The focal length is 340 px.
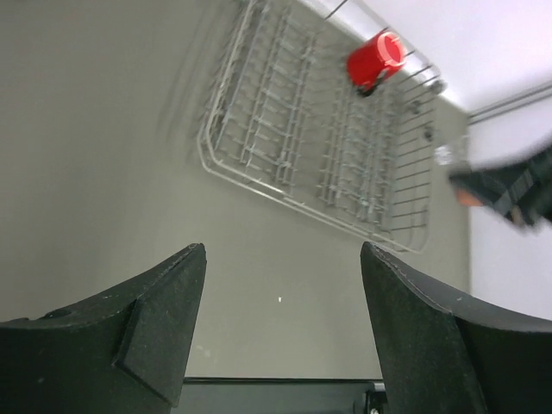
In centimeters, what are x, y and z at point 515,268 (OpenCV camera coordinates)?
(57.1, 14.9, 81.0)

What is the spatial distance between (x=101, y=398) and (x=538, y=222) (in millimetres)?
422

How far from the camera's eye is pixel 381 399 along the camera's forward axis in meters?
0.609

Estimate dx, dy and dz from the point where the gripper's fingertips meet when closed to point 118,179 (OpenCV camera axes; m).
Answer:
(-0.216, -0.056, 0.296)

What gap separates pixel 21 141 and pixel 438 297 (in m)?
0.477

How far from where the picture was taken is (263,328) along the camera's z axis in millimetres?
523

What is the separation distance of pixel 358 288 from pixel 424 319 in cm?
58.2

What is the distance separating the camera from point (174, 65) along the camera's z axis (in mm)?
511

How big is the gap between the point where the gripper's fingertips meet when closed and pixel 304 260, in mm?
441

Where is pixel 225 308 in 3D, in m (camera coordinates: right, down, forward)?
(-0.081, 0.148, 0.496)

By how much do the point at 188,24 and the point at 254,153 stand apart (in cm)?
23.1

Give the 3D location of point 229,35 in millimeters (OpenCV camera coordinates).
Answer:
(-87, -294, 573)

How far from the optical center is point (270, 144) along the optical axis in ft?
1.899

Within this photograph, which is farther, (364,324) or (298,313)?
(364,324)

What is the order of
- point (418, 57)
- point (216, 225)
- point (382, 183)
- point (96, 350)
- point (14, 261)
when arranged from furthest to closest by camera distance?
1. point (418, 57)
2. point (382, 183)
3. point (216, 225)
4. point (14, 261)
5. point (96, 350)

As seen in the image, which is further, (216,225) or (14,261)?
(216,225)

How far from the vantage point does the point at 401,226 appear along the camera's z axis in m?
0.729

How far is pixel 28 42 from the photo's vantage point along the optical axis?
41.5cm

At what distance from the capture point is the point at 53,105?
1.371 feet

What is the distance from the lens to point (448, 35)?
747 millimetres

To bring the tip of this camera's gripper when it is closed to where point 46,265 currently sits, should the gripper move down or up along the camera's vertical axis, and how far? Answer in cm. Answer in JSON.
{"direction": "down", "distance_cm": 4.8}

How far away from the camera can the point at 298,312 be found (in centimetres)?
56.1

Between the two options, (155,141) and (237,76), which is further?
(237,76)

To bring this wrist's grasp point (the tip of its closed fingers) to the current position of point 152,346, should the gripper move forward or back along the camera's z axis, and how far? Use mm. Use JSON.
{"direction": "back", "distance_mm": 58}

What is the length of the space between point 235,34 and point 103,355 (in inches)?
23.76

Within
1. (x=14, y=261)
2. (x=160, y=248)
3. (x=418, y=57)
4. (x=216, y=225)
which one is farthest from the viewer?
(x=418, y=57)

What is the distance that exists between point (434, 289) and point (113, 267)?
42.4 cm
